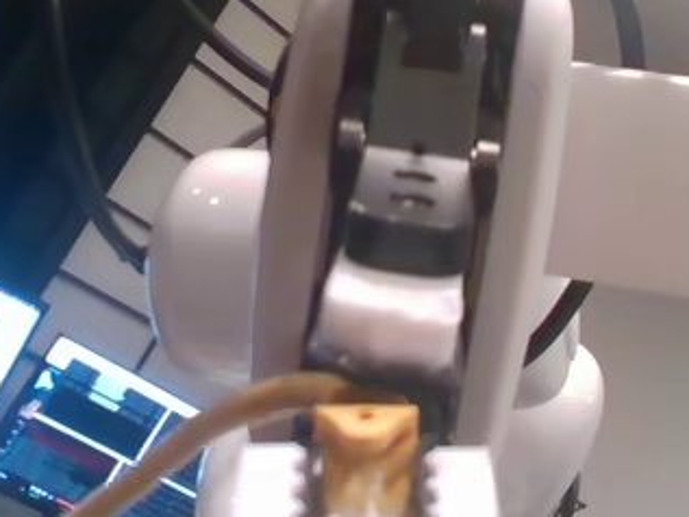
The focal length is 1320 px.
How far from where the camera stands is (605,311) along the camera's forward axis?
11.591ft

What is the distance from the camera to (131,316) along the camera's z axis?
2.872 m

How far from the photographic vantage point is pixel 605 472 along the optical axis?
3291 millimetres

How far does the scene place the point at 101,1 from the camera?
9.855 feet

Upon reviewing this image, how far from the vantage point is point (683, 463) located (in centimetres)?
317.3

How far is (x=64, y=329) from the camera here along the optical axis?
280.9cm

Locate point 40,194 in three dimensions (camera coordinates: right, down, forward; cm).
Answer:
(-68.0, -14.5, 299.3)

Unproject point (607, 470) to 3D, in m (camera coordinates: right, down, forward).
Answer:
(0.648, 0.521, 3.290)

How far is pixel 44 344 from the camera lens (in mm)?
2777

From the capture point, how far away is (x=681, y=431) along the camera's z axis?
3220mm

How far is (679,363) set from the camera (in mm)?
3312

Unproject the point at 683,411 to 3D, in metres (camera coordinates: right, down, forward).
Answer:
(0.827, 0.372, 3.242)
